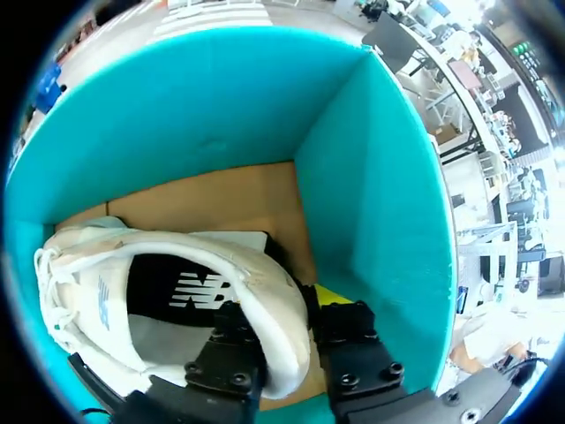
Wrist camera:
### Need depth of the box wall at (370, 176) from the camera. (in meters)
0.084

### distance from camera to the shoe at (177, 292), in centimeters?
10.4

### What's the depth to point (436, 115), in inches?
63.6

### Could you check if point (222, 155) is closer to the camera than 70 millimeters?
no

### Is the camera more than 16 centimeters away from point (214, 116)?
no

